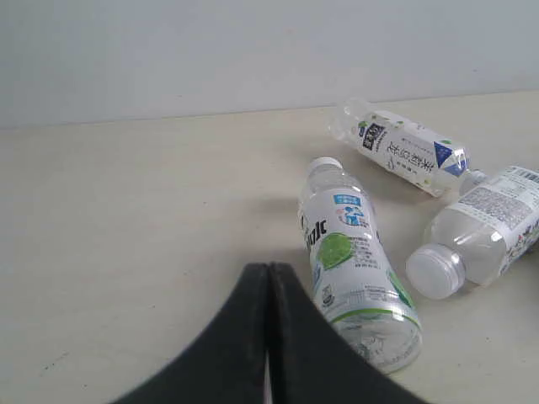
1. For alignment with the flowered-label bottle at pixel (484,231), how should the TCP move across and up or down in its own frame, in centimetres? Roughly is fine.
Right by 17 cm, down by 8 cm
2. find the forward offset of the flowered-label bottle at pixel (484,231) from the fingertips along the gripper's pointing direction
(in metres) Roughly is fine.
0.19 m
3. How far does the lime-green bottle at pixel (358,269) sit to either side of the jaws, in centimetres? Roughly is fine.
Right by 6 cm
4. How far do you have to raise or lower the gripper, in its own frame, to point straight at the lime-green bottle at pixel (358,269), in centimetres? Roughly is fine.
Down by 8 cm
